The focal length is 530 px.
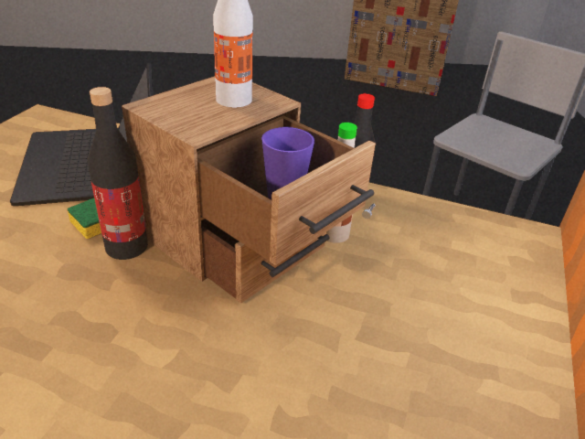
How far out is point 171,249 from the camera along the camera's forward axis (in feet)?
3.068

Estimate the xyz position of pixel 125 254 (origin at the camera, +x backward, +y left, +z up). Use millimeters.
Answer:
(-934, 296, -62)

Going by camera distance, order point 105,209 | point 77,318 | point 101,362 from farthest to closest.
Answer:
point 105,209 → point 77,318 → point 101,362

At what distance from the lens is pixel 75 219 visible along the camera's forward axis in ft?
3.232

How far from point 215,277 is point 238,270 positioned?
0.267ft

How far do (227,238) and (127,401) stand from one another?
36.5 centimetres

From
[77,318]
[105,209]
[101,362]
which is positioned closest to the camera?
[101,362]

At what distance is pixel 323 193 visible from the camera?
757 millimetres

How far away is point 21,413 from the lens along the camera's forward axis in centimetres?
68.8

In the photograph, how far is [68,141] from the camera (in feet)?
4.080

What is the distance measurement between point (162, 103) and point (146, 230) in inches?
9.56

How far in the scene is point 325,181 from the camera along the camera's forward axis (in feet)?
2.454

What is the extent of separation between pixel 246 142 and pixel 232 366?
35.4 cm

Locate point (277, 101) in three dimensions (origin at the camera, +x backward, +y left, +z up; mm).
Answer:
(-892, 26, 199)

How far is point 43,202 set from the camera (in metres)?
1.056

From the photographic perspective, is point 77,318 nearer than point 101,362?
No

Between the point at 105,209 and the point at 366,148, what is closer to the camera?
the point at 366,148

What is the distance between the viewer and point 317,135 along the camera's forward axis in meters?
0.872

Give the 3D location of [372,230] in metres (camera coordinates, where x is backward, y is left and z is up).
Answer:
(-1.049, -0.159, -0.023)

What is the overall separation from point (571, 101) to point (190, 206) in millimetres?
1993

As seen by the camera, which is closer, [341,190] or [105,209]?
[341,190]

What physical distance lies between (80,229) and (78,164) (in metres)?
0.247

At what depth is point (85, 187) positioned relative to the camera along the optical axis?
3.581 ft
